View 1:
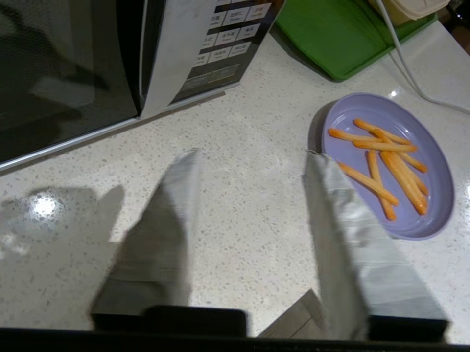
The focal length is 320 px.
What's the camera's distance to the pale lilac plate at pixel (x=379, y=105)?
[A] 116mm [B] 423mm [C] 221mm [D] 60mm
[B] 423mm

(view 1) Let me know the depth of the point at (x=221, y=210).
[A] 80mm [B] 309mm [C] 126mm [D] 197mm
[B] 309mm

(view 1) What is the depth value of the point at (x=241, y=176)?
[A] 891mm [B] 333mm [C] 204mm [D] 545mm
[B] 333mm

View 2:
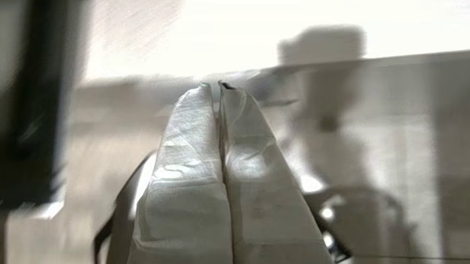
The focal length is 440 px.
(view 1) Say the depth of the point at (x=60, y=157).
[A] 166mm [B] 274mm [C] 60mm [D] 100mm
[B] 274mm

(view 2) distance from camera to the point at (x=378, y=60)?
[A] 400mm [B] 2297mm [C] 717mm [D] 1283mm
[A] 400mm

